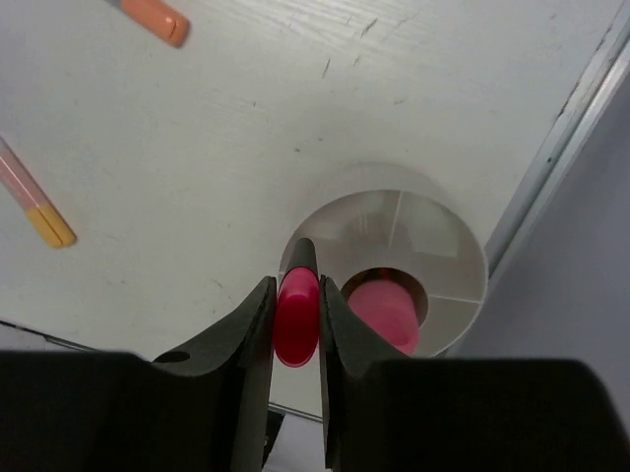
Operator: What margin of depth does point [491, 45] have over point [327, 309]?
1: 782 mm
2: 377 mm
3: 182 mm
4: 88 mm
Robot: 3: 182 mm
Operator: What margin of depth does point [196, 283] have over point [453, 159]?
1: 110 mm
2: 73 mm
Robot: 2: 73 mm
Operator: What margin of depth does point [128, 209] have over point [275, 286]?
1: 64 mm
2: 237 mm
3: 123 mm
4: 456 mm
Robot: 2: 237 mm
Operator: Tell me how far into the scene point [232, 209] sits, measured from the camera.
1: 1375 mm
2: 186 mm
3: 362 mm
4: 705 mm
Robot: 3: 362 mm
